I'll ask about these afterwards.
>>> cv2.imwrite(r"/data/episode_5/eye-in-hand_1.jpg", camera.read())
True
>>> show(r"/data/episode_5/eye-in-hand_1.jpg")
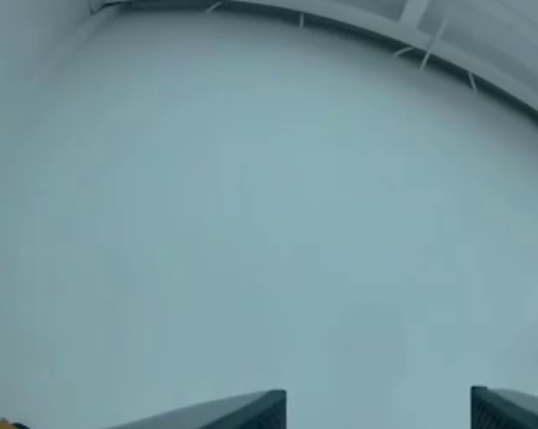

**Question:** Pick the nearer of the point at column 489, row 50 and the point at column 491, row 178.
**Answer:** point at column 491, row 178

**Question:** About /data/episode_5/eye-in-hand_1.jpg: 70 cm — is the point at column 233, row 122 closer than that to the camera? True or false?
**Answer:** False.

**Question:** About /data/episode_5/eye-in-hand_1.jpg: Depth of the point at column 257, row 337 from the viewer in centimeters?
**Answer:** 66.4

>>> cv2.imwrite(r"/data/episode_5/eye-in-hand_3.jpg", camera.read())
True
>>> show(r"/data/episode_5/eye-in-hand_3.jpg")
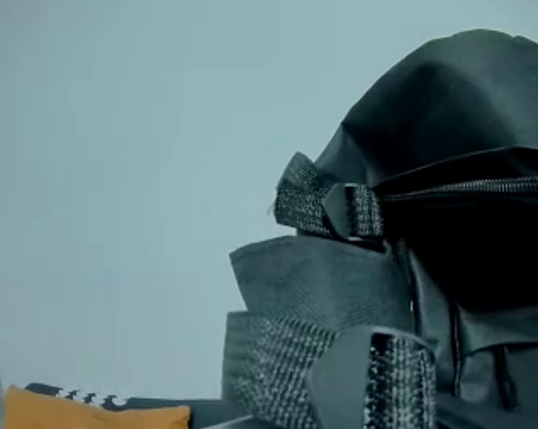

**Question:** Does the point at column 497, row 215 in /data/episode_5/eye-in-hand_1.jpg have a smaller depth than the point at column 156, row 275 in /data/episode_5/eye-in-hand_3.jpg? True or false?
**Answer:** False.

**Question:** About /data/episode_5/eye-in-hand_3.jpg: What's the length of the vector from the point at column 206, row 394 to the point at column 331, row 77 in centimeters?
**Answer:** 80.9

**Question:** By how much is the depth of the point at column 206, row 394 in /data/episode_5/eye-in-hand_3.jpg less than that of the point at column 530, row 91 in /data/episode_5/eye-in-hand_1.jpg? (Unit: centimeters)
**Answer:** 44.7

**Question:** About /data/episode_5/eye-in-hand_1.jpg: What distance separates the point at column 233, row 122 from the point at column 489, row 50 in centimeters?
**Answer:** 156.9

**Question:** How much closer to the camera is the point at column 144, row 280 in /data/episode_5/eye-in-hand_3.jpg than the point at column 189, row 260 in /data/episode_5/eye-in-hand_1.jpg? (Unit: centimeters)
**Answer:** 18.7

